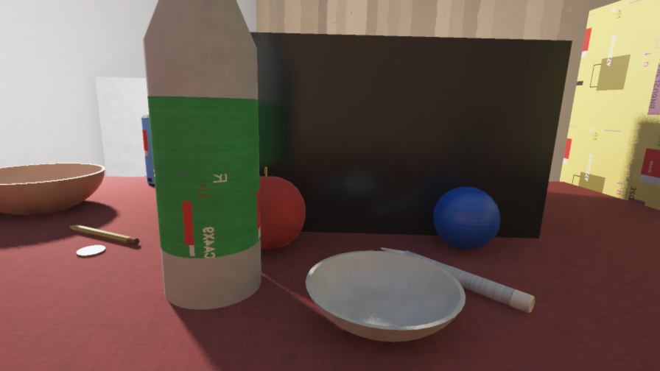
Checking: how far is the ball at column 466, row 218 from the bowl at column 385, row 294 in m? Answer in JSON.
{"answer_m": 0.126}

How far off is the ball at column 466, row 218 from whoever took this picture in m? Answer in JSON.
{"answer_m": 0.344}

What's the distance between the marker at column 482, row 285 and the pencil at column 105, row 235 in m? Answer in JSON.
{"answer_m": 0.375}

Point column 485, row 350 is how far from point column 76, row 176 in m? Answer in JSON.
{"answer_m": 0.595}

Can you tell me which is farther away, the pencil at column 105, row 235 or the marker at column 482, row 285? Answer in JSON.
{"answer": "pencil"}

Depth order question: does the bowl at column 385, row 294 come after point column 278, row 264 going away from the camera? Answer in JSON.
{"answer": false}

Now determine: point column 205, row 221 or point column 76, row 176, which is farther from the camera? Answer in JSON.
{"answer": "point column 76, row 176"}

